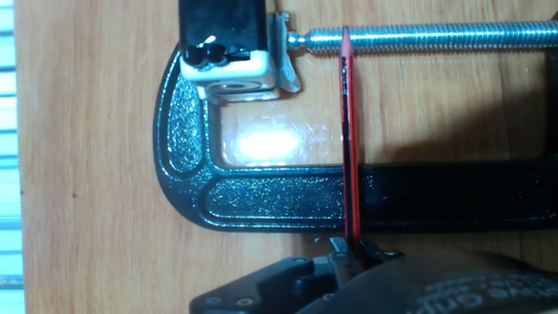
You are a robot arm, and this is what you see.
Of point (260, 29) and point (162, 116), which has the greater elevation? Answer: Point (260, 29)
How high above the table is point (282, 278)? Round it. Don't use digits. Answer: Fifteen centimetres
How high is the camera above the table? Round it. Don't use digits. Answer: Twenty-seven centimetres
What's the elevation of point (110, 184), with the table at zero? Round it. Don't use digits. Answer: Zero centimetres
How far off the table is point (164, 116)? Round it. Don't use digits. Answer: Two centimetres
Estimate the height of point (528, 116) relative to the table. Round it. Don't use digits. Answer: Zero centimetres
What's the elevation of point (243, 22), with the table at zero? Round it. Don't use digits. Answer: Eight centimetres
